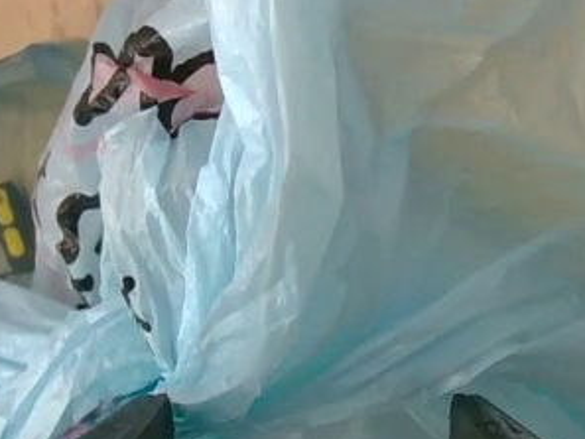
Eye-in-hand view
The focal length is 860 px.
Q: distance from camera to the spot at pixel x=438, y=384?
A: The camera is 139 mm from the spot at pixel x=438, y=384.
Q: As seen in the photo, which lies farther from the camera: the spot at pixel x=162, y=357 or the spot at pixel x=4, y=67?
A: I'd go with the spot at pixel x=4, y=67.
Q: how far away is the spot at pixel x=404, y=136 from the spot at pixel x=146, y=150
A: I'd say 48 mm.
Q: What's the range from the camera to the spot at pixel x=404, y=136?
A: Estimated at 130 mm.
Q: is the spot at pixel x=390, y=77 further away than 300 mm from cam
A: No
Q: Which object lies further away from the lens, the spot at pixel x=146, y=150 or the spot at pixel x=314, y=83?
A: I think the spot at pixel x=146, y=150.
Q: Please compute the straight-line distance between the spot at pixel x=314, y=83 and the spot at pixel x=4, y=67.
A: Around 341 mm, point to point.
